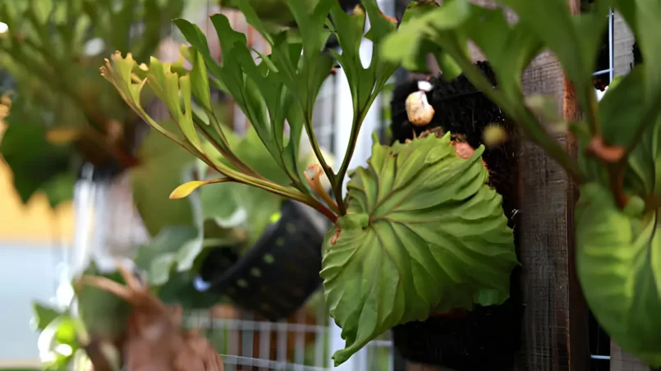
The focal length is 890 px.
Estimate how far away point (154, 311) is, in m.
0.926
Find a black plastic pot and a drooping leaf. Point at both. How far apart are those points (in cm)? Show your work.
Black plastic pot: pixel (271, 267), depth ≈ 78.8 cm
Drooping leaf: pixel (415, 241), depth ≈ 55.0 cm
Gap across the image ≈ 11.1 cm
Depth gap = 78.8 − 55.0 = 23.8 cm
Total distance = √(gap across the image² + depth gap²) = √(11.1² + 23.8²) = 26.3 cm
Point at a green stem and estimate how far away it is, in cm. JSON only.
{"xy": [259, 182], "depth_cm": 57.4}
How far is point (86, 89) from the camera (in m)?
0.957
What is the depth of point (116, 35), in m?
0.926
